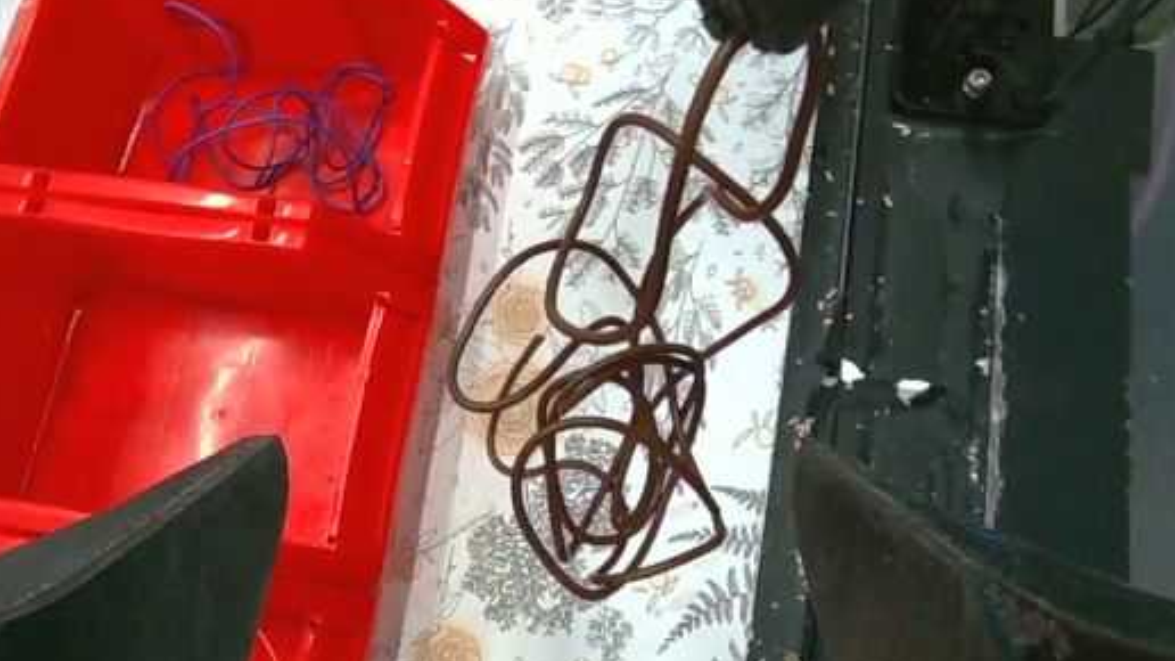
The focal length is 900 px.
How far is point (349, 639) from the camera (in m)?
0.32
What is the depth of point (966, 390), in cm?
37.2
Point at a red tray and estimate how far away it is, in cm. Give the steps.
Location: (96, 49)
Edge pixels: (13, 31), (465, 127)
Size in pixels = √((465 − 13)² + (127 − 31)²) = 462 px
Physical size ≈ 18.1 cm
Distance from the camera = focal length × physical size ÷ size in pixels = 900 × 18.1 ÷ 462 = 35.3 cm
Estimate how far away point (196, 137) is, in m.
0.41
